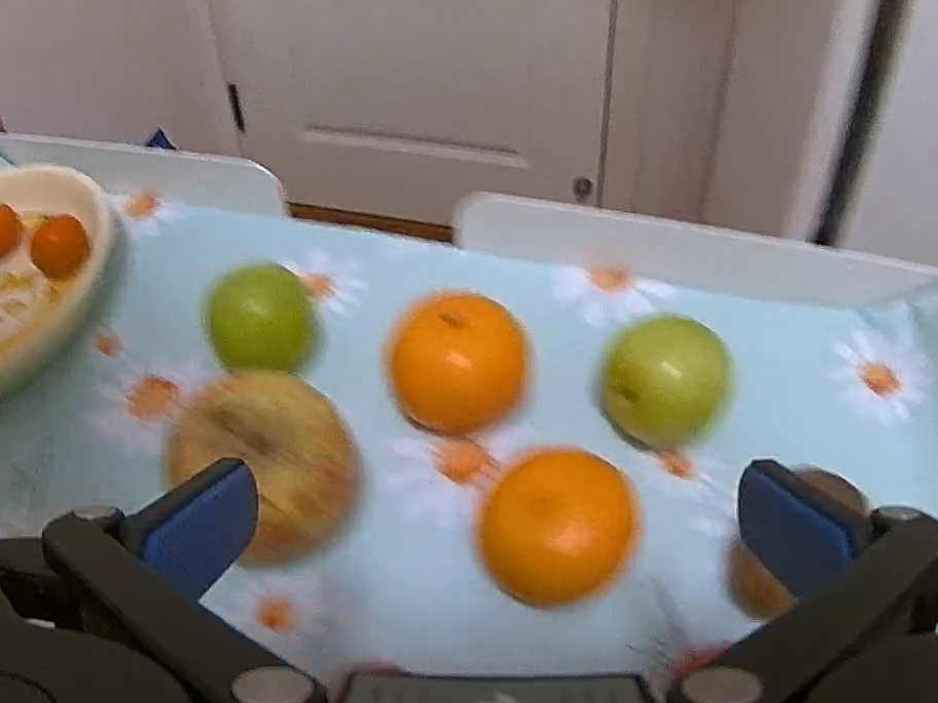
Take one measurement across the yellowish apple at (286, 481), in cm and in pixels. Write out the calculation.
Physical size ≈ 7.2 cm
Endpoints: (197, 392), (338, 534)
Size in the image = sqrt((338 - 197)^2 + (534 - 392)^2) = 200 px
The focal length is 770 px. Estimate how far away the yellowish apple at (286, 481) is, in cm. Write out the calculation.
Depth = focal length * physical size / size in the image = 770 * 7.2 / 200 = 27.7 cm
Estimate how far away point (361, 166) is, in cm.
153.7
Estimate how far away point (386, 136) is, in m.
1.47
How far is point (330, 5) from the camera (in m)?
1.30
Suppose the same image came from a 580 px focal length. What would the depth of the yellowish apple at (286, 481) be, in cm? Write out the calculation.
Depth = focal length * physical size / size in the image = 580 * 7.2 / 200 = 20.9 cm
